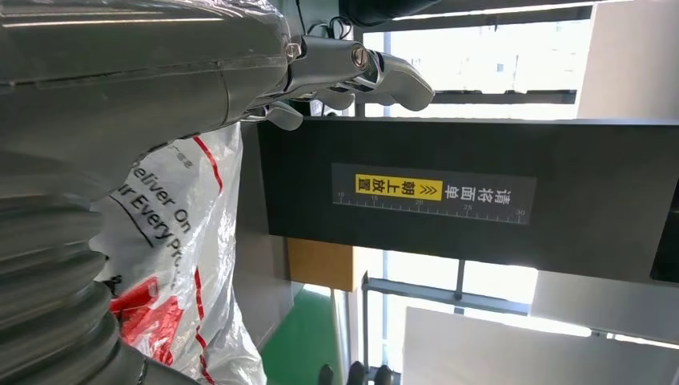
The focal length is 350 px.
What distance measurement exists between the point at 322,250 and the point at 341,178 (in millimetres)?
161

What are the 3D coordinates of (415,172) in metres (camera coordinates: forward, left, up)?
(0.334, -0.073, 0.022)

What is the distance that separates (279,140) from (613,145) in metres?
0.302

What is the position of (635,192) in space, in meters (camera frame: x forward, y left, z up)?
(0.275, -0.237, 0.002)

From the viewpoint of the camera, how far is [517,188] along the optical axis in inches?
11.99

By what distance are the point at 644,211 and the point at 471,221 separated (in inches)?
5.23

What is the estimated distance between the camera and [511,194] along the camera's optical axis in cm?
30.8

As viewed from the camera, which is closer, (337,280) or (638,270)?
(638,270)

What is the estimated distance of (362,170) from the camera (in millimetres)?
354

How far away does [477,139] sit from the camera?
305 mm

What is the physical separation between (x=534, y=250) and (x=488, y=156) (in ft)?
0.324

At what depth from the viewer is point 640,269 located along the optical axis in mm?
293

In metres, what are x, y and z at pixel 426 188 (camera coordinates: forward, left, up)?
(0.336, -0.084, 0.006)

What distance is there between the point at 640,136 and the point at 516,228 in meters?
0.115

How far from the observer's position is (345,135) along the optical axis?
349 mm

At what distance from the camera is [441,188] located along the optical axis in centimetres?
33.0

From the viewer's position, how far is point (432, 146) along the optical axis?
32.1 cm

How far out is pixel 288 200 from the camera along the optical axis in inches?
15.65

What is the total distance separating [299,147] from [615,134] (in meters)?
0.279
